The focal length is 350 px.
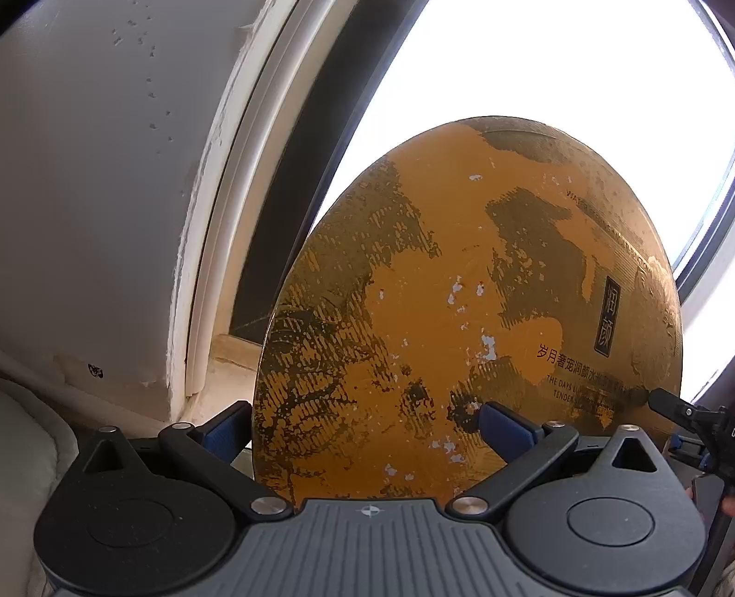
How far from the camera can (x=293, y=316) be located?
0.12 meters

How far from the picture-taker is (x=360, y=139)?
9.85 inches

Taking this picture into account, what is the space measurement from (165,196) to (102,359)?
0.476ft

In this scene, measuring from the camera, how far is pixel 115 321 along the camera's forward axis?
0.616ft

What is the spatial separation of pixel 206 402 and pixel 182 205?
0.17 metres

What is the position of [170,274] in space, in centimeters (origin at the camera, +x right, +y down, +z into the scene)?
(-11.5, -1.6, 17.8)

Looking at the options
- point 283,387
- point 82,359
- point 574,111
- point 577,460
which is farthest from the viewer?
point 574,111

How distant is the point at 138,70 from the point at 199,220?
0.334ft

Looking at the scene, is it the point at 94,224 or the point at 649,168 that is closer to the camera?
the point at 94,224

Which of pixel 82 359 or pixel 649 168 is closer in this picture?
pixel 82 359

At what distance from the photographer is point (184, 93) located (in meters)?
0.12

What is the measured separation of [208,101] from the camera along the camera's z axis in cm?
12.9

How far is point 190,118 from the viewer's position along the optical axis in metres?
0.13

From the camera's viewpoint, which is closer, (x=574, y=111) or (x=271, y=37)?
(x=271, y=37)

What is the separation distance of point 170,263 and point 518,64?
0.30 m

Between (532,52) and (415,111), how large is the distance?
124mm

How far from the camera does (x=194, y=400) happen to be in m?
0.25

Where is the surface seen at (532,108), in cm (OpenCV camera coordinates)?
(14.2, -16.9, 24.4)

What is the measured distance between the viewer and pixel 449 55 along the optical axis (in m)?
0.22

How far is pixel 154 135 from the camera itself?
5.07 inches

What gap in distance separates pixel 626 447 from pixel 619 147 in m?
0.33

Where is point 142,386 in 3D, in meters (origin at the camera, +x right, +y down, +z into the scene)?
(-0.170, 0.063, 0.213)

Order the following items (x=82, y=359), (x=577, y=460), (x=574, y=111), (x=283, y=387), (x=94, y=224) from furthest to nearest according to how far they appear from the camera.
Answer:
(x=574, y=111) → (x=82, y=359) → (x=94, y=224) → (x=283, y=387) → (x=577, y=460)
